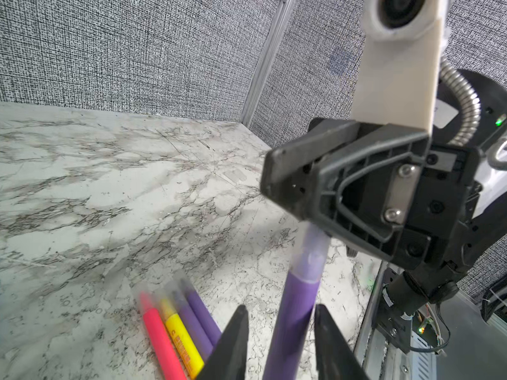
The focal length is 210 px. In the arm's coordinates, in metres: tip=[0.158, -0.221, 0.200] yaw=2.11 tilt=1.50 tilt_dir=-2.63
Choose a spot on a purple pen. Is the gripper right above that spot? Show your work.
Purple pen: at (292, 315)
Where the gripper would land: (279, 313)
Error right in the image ≈ 0.001 m
Error up in the image ≈ -0.006 m
Image right, in the arm's axes = (cos(yaw), sin(yaw)) = (cos(2.11), sin(2.11)) = (-0.513, 0.858)
Image up, in the arm's axes = (-sin(yaw), cos(yaw)) = (-0.858, -0.513)
Move = error right × image right + error up × image up = 0.001 × (-0.513, 0.858) + (-0.006) × (-0.858, -0.513) = (0.005, 0.004) m
New position = tip + move = (0.158, -0.221) + (0.005, 0.004) = (0.163, -0.217) m
Length of the move = √(0.005² + 0.004²) = 0.006 m
Lined up (within 0.02 m)? 0.006 < 0.02, so yes
